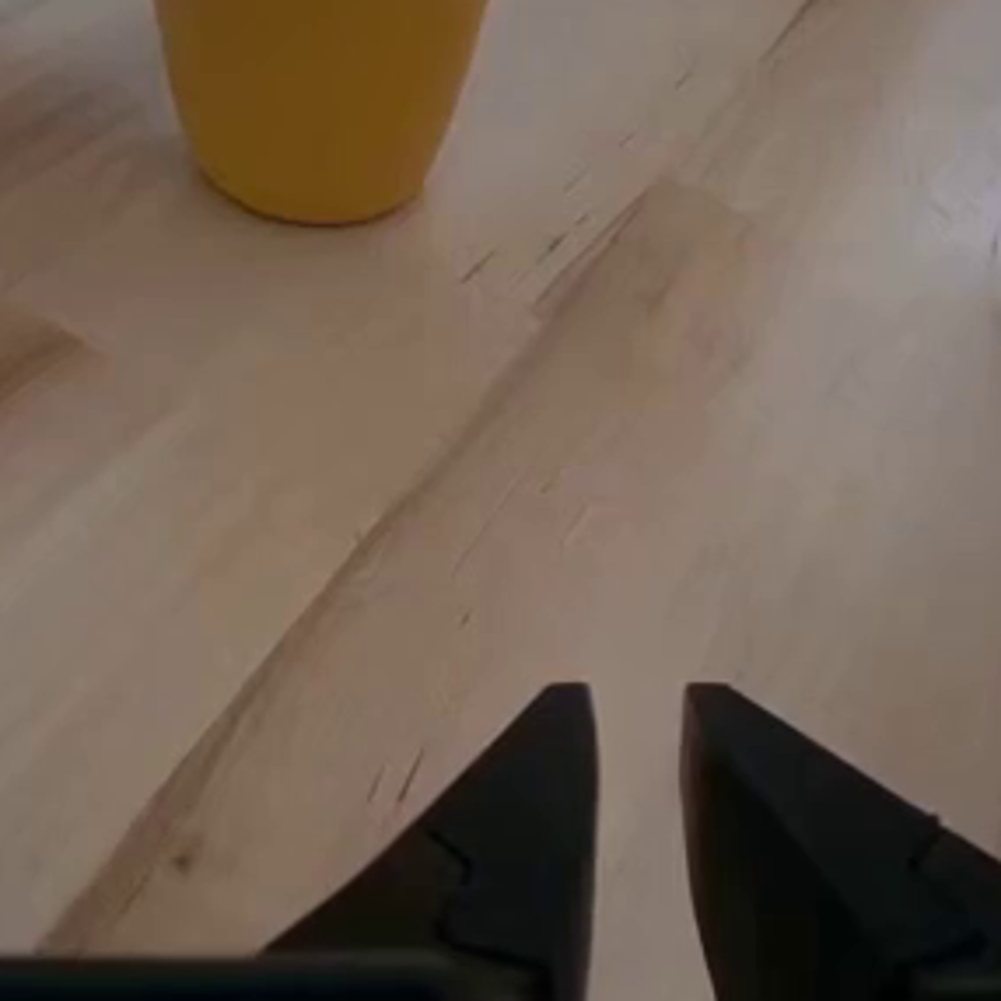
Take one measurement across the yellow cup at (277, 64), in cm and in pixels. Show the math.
Actual size ~ 6.2 cm
Opposite edges: (169, 64), (467, 64)
Size in pixels = 467 - 169 = 298 px
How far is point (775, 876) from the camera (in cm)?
7.4
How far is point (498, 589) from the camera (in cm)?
21.2
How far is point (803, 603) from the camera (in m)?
0.225
